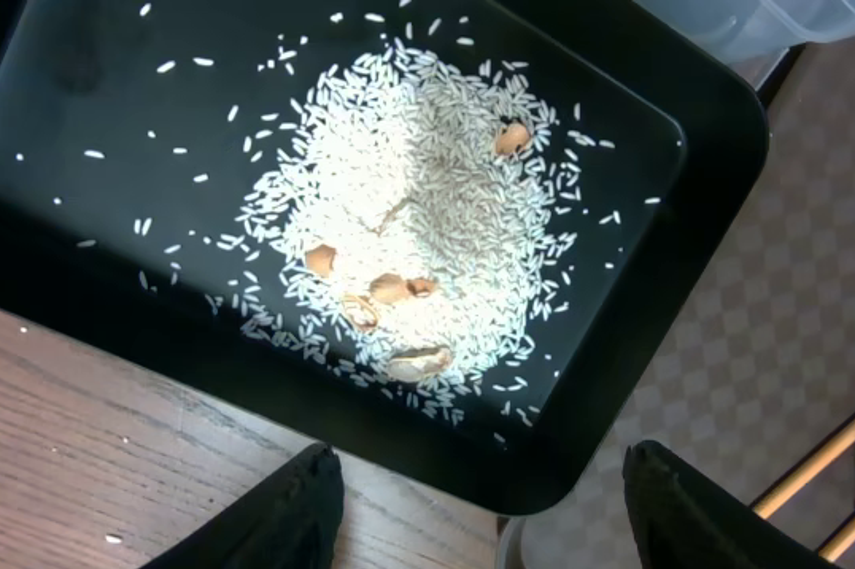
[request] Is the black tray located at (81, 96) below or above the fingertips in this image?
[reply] above
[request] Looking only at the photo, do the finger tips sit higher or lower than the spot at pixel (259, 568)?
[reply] higher
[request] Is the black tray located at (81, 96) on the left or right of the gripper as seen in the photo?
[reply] left
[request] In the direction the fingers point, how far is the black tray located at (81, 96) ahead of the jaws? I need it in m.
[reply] roughly 0.129 meters
